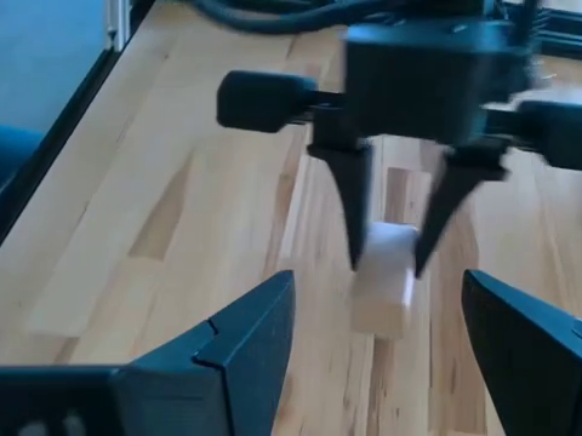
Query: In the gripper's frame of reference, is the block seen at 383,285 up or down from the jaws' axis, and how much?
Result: 5.3 cm down
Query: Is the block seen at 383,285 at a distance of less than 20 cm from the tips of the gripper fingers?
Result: yes
